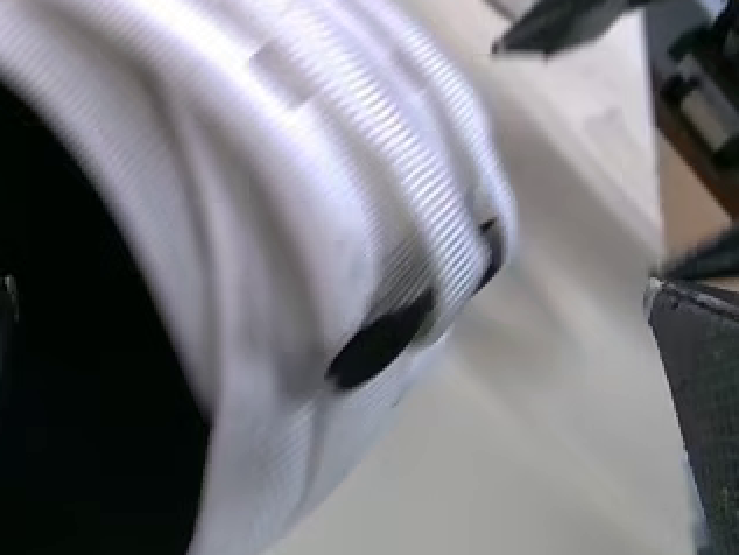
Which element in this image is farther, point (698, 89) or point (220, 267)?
point (698, 89)

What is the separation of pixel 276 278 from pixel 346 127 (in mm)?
19

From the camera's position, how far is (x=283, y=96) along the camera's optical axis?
101 mm

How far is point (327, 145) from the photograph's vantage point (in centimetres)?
10.2

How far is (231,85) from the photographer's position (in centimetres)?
9.8

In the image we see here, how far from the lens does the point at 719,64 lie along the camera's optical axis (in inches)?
11.26

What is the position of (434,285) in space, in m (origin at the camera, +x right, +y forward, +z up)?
(0.008, 0.114, -0.001)

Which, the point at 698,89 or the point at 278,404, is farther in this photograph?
the point at 698,89

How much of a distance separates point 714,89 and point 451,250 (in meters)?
0.206

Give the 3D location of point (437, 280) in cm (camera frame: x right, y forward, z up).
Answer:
(0.8, 11.4, 0.0)

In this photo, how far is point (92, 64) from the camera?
0.099 metres

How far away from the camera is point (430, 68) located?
0.421 feet

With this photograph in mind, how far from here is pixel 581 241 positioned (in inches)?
14.01

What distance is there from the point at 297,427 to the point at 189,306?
0.066 feet

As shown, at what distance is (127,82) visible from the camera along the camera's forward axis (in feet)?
0.328

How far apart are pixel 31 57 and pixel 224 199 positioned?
0.027m

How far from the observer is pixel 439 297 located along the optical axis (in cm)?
11.5

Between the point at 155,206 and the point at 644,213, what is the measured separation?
36.5 centimetres

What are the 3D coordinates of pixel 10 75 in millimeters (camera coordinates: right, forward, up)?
(-40, 98, 22)
